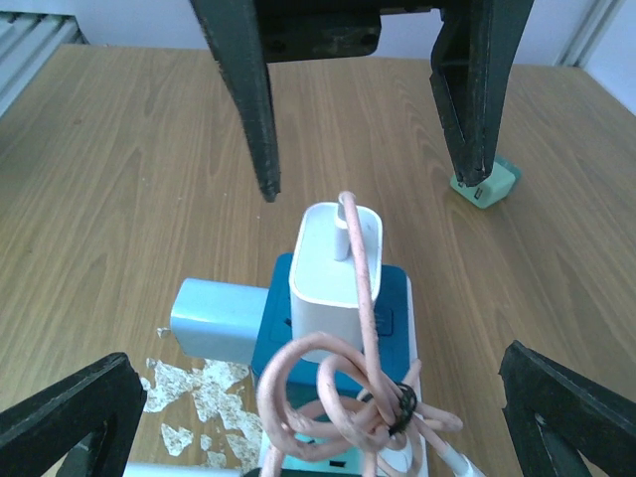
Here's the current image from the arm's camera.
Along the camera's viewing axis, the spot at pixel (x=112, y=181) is 0.323m out.
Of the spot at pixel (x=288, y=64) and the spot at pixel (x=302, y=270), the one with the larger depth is the spot at pixel (x=288, y=64).
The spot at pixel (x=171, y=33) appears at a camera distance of 0.523m.
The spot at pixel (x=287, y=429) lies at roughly 0.069m from the camera.
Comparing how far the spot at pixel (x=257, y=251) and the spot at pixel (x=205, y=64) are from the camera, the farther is the spot at pixel (x=205, y=64).
